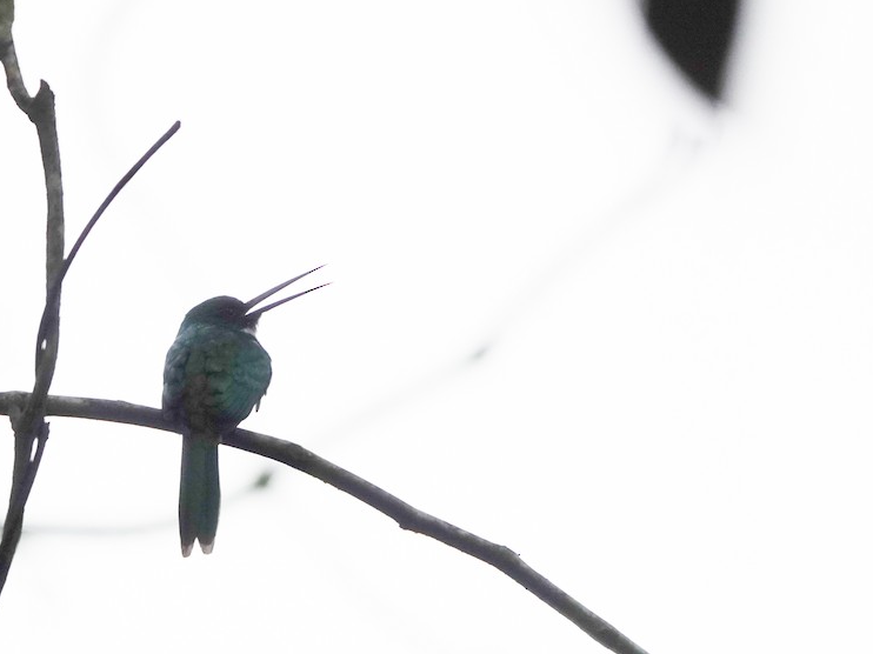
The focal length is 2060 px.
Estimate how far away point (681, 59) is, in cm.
99.5
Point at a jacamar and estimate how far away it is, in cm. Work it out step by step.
Location: (215, 398)
Edge pixels: (181, 553), (234, 299)
Size in the image = sqrt((234 - 181)^2 + (553 - 299)^2) = 259 px
True size ≈ 18.0 cm
Distance from the camera = focal length * true size / size in the image = 2060 * 18.0 / 259 = 143.2 cm
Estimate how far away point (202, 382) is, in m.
1.409
